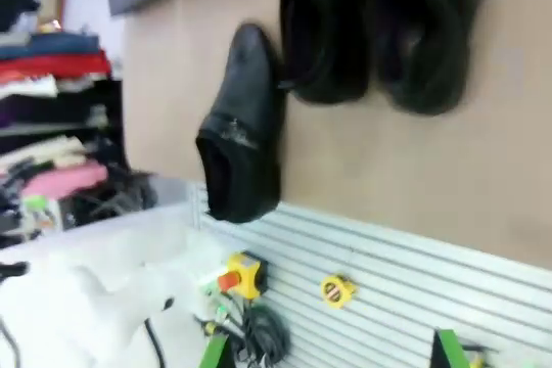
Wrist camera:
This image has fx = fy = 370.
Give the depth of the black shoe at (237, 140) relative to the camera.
44.2 cm
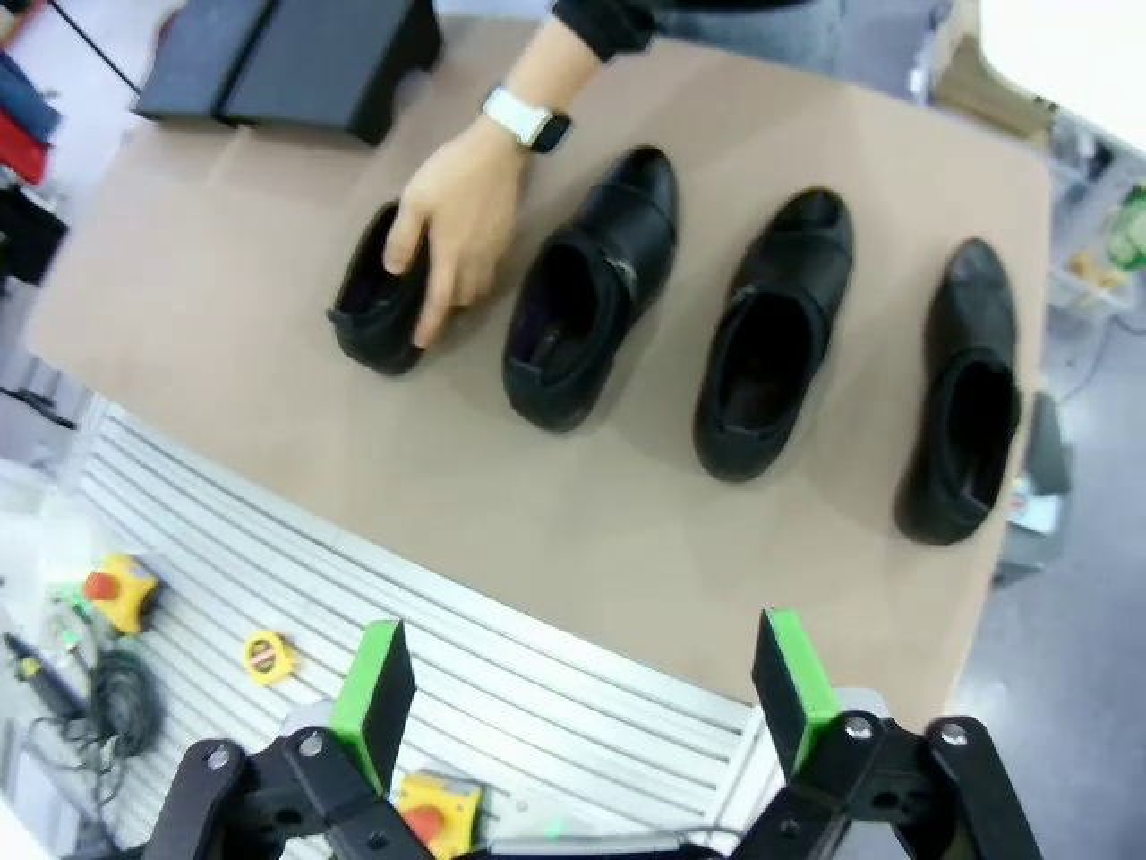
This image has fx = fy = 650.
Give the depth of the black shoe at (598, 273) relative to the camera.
45.5 cm
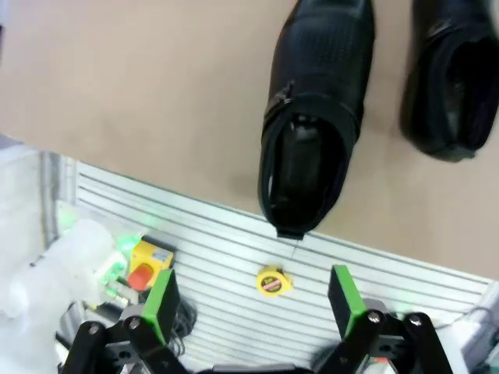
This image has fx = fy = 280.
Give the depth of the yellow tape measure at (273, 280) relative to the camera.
51.2 cm
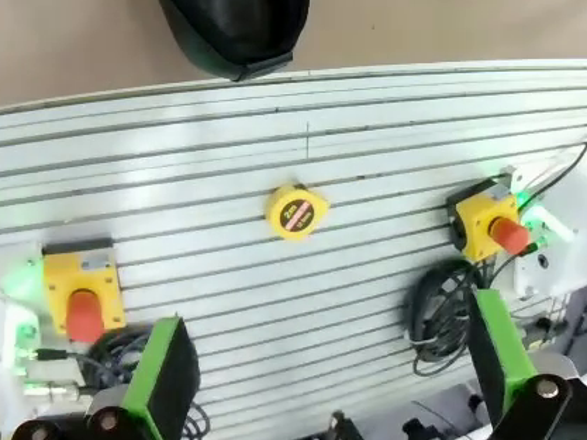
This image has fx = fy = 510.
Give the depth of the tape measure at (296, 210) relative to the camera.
55.0 cm
